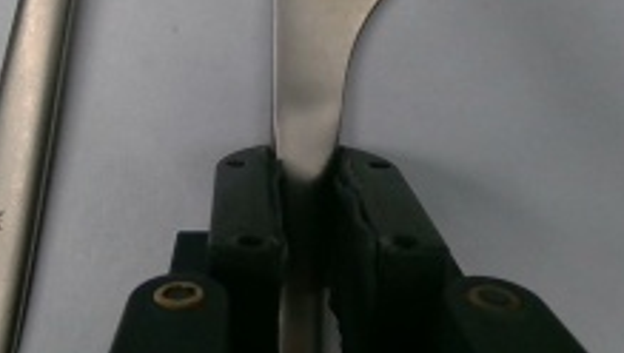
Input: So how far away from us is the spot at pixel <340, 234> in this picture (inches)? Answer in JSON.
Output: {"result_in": 3.3}
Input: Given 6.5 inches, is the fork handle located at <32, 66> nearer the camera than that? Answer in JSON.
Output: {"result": true}
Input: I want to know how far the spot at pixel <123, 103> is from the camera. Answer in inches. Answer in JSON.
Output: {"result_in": 4.0}
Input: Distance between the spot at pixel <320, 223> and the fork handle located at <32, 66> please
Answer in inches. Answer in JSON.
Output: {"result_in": 2.1}
